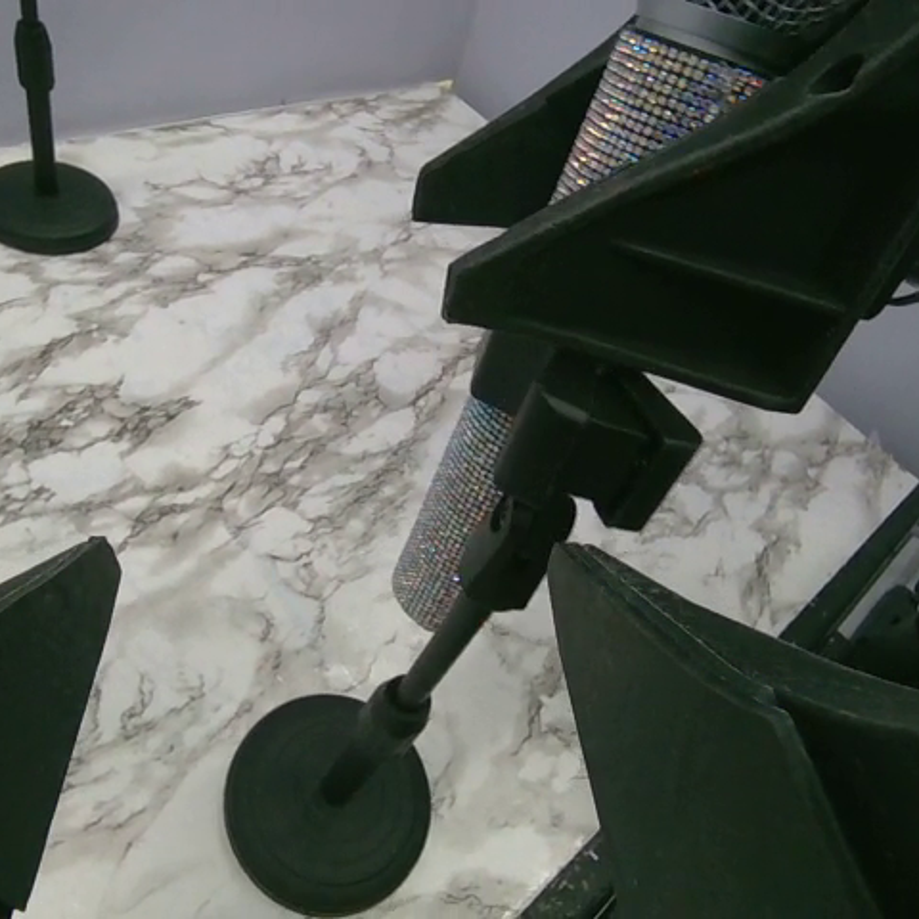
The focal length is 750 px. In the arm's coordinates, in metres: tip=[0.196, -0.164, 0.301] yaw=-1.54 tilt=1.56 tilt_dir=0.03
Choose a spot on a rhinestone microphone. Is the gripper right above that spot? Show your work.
Rhinestone microphone: at (690, 58)
Going straight down, the gripper lands at: (208, 868)
Gap right in the image: about 0.056 m
Gap up in the image: about 0.085 m
Image right, in the arm's axes = (cos(yaw), sin(yaw)) = (cos(-1.54), sin(-1.54)) = (0.031, -1.000)
Image up, in the arm's axes = (-sin(yaw), cos(yaw)) = (1.000, 0.031)
Move = gap right * image right + gap up * image up = 0.056 * (0.031, -1.000) + 0.085 * (1.000, 0.031) = (0.087, -0.053) m
New position = tip + move = (0.196, -0.164) + (0.087, -0.053) = (0.283, -0.217) m
Distance to move = sqrt(0.087^2 + (-0.053)^2) = 0.102 m
Lined up (within 0.02 m)? 0.102 >= 0.02, so no
